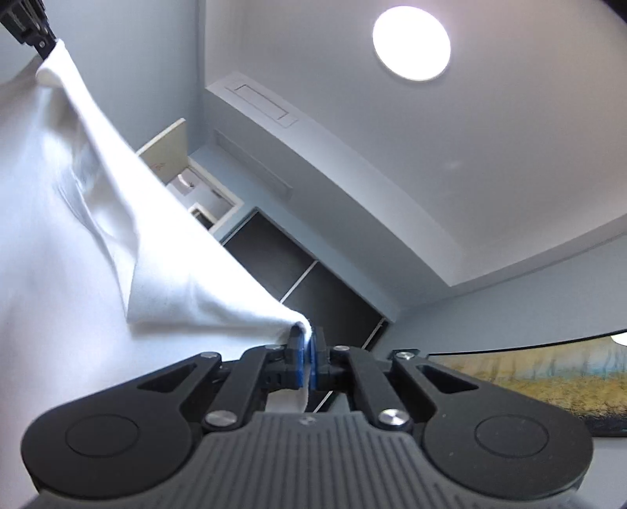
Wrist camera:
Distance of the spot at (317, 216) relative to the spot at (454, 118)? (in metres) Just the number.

1.47

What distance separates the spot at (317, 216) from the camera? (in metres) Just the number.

2.62

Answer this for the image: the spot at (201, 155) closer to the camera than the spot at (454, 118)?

nope

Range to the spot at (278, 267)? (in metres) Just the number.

2.74

